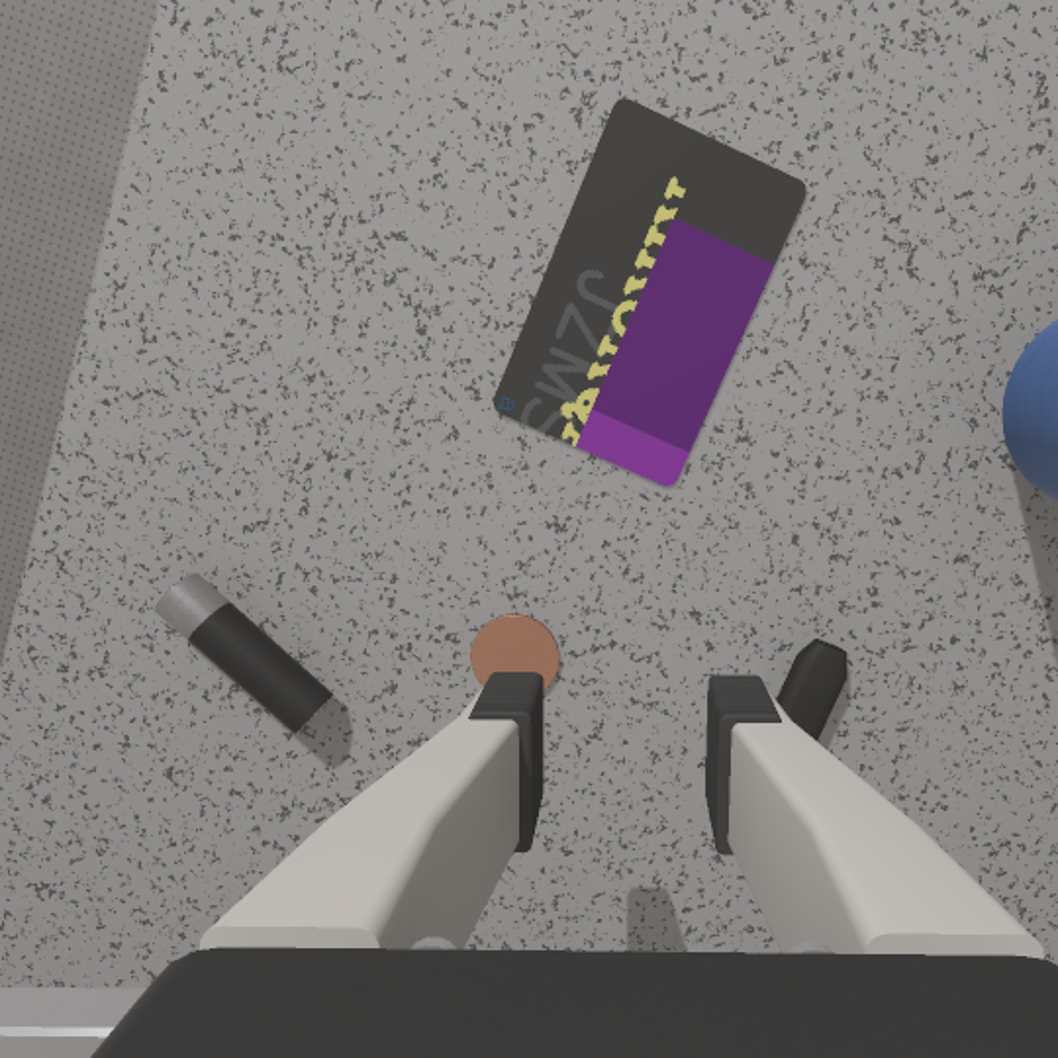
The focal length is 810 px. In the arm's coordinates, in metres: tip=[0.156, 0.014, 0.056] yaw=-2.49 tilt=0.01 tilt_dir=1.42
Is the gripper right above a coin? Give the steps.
Coin: pixel (514, 649)
Going straight down, the gripper lands at: (628, 634)
Error right in the picture ≈ -0.031 m
Error up in the picture ≈ -0.005 m
Picture right, in the arm's axes = (cos(yaw), sin(yaw)) = (cos(-2.49), sin(-2.49)) = (-0.795, -0.606)
Picture up, in the arm's axes = (-sin(yaw), cos(yaw)) = (0.606, -0.795)
Move = error right * picture right + error up * picture up = -0.031 * (-0.795, -0.606) + (-0.005) * (0.606, -0.795) = (0.022, 0.023) m
New position = tip + move = (0.156, 0.014) + (0.022, 0.023) = (0.178, 0.037) m
Length of the move = sqrt(0.022^2 + 0.023^2) = 0.032 m
Lined up (within 0.02 m)? 0.032 >= 0.02, so no
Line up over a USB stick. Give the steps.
USB stick: pixel (814, 686)
Going straight down, the gripper lands at: (628, 634)
Error right in the picture ≈ 0.051 m
Error up in the picture ≈ -0.011 m
Picture right, in the arm's axes = (cos(yaw), sin(yaw)) = (cos(-2.49), sin(-2.49)) = (-0.795, -0.606)
Picture up, in the arm's axes = (-sin(yaw), cos(yaw)) = (0.606, -0.795)
Move = error right * picture right + error up * picture up = 0.051 * (-0.795, -0.606) + (-0.011) * (0.606, -0.795) = (-0.047, -0.022) m
New position = tip + move = (0.156, 0.014) + (-0.047, -0.022) = (0.109, -0.008) m
Length of the move = sqrt((-0.047)^2 + (-0.022)^2) = 0.052 m
Already lined up (within 0.02 m)? 0.052 >= 0.02, so no
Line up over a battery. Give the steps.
Battery: pixel (243, 651)
Going straight down, the gripper lands at: (628, 634)
Error right in the picture ≈ -0.102 m
Error up in the picture ≈ -0.003 m
Picture right, in the arm's axes = (cos(yaw), sin(yaw)) = (cos(-2.49), sin(-2.49)) = (-0.795, -0.606)
Picture up, in the arm's axes = (-sin(yaw), cos(yaw)) = (0.606, -0.795)
Move = error right * picture right + error up * picture up = -0.102 * (-0.795, -0.606) + (-0.003) * (0.606, -0.795) = (0.079, 0.064) m
New position = tip + move = (0.156, 0.014) + (0.079, 0.064) = (0.235, 0.078) m
Length of the move = sqrt(0.079^2 + 0.064^2) = 0.102 m
Already lined up (within 0.02 m)? 0.102 >= 0.02, so no
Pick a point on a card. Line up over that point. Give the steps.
Card: pixel (647, 292)
Going straight down, the gripper lands at: (628, 634)
Error right in the picture ≈ 0.004 m
Error up in the picture ≈ 0.093 m
Picture right, in the arm's axes = (cos(yaw), sin(yaw)) = (cos(-2.49), sin(-2.49)) = (-0.795, -0.606)
Picture up, in the arm's axes = (-sin(yaw), cos(yaw)) = (0.606, -0.795)
Move = error right * picture right + error up * picture up = 0.004 * (-0.795, -0.606) + 0.093 * (0.606, -0.795) = (0.053, -0.076) m
New position = tip + move = (0.156, 0.014) + (0.053, -0.076) = (0.209, -0.062) m
Length of the move = sqrt(0.053^2 + (-0.076)^2) = 0.093 m
Already lined up (within 0.02 m)? 0.093 >= 0.02, so no
